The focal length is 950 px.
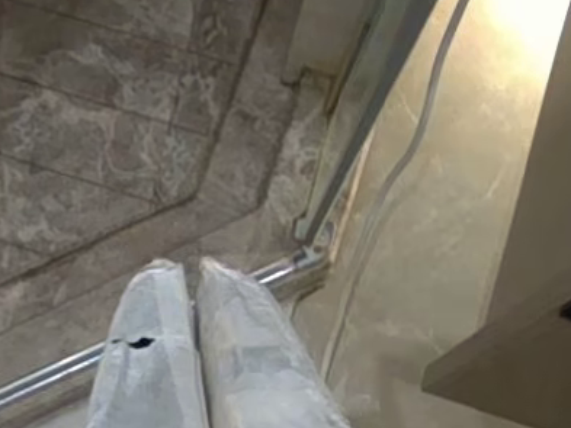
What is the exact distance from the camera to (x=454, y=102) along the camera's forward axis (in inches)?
37.89

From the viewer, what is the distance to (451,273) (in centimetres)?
89.5

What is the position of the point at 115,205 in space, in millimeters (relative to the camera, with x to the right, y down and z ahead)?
(-153, -8, 836)

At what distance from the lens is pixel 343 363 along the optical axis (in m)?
0.845

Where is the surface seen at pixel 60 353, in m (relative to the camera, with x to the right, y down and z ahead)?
(-0.188, 0.116, 0.766)

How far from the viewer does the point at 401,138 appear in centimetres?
93.6

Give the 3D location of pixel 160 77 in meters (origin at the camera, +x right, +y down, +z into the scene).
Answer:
(-0.120, -0.125, 0.895)

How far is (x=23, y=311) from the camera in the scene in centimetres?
78.3

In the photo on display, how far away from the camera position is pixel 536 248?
0.554m

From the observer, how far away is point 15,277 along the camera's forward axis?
0.791m

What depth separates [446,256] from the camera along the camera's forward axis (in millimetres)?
900

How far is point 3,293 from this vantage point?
2.572 feet
